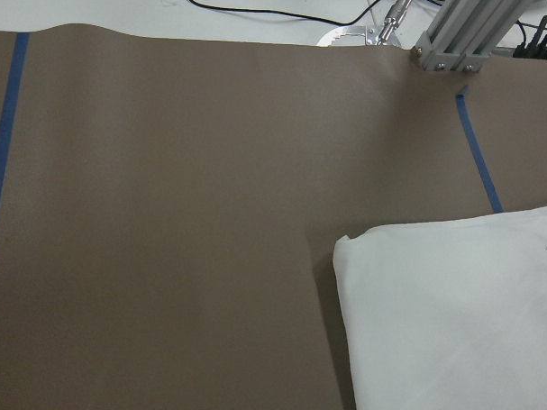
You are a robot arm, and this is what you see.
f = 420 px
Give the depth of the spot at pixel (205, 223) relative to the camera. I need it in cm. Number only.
31.1
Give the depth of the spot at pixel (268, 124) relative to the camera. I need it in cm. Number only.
36.0
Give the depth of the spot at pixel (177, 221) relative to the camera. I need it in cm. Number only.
30.7
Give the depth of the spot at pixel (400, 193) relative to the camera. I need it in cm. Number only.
35.3
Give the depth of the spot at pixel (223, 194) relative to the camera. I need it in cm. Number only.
32.3
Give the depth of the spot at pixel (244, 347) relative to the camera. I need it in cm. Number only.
27.7
